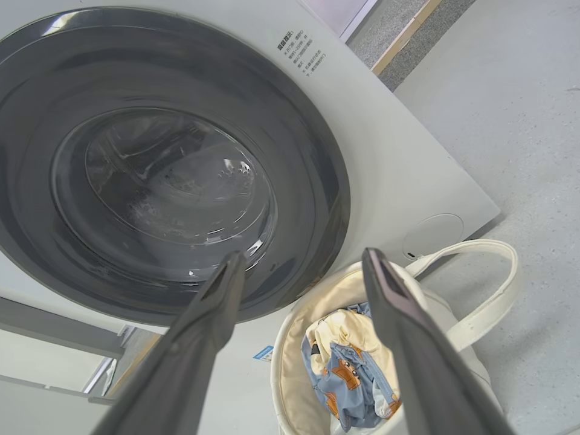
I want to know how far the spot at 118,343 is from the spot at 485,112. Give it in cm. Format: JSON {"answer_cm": 241.0}
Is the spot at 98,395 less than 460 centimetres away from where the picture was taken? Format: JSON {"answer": true}
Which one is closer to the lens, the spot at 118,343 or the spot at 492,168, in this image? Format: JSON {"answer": "spot at 492,168"}
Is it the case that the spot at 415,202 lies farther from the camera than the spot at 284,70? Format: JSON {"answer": true}
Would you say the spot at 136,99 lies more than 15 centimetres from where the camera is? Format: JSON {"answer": true}
